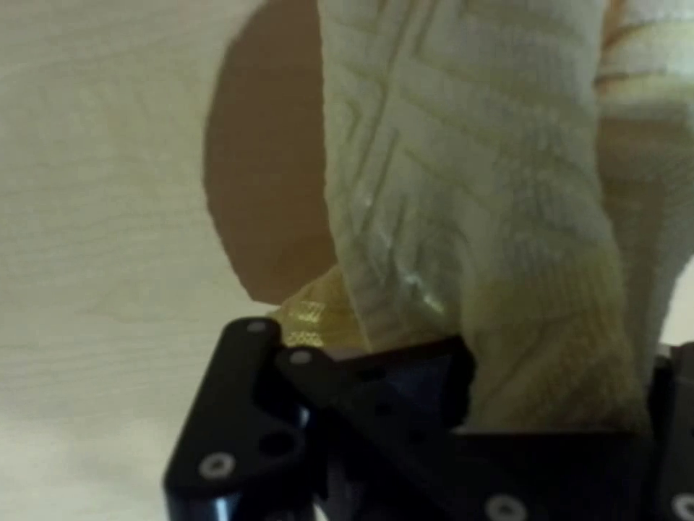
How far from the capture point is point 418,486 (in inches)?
2.88

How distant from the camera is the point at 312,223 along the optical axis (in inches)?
11.84

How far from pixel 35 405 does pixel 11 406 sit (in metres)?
0.016

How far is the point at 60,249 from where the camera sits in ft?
1.022

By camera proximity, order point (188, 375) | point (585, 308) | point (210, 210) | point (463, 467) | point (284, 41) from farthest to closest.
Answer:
point (188, 375) → point (210, 210) → point (284, 41) → point (585, 308) → point (463, 467)

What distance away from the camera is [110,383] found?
362 mm

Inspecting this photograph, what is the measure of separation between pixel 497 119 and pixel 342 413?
0.068m

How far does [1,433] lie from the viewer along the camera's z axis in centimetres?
38.6

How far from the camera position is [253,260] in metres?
0.313

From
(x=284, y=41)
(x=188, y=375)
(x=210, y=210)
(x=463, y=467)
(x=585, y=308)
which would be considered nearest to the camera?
(x=463, y=467)

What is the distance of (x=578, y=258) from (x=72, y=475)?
423 millimetres

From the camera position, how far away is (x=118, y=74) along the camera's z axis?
26.1 centimetres

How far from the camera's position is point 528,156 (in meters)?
0.109

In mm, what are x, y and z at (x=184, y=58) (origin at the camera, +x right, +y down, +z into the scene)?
(-76, -96, 257)

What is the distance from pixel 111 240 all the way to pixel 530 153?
263 millimetres

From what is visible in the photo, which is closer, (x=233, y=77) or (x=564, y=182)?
(x=564, y=182)

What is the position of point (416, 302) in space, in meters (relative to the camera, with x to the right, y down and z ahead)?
(0.018, 0.011, 0.133)

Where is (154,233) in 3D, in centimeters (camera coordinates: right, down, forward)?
(-10.8, -1.5, 30.6)

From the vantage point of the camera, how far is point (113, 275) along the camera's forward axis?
12.60 inches

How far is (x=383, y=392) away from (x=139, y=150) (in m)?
0.232

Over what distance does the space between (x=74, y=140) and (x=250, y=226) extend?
0.097 metres

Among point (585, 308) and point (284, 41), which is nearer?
point (585, 308)
